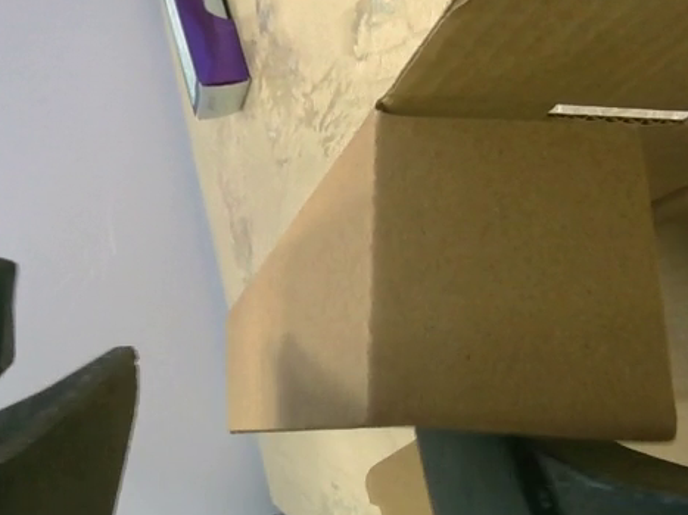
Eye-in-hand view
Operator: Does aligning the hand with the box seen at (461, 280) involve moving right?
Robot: Yes.
